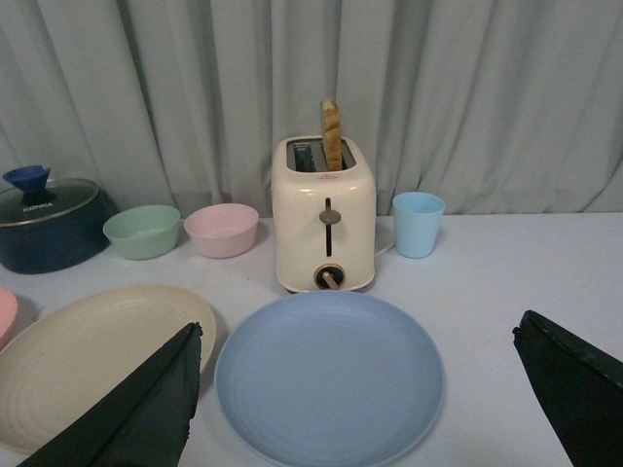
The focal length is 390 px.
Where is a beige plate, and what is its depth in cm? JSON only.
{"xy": [65, 362], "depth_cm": 41.9}
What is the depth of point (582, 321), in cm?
46.8
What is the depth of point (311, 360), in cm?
41.5
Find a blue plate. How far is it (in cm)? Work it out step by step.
Location: (329, 377)
Edge pixels: (215, 378), (443, 378)
Span in the image = 443 - 215 = 228 px
True span ≈ 22.0 cm
Depth = focal length · true span / span in the image = 390 · 22.0 / 228 = 37.6 cm
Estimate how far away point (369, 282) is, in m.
0.515
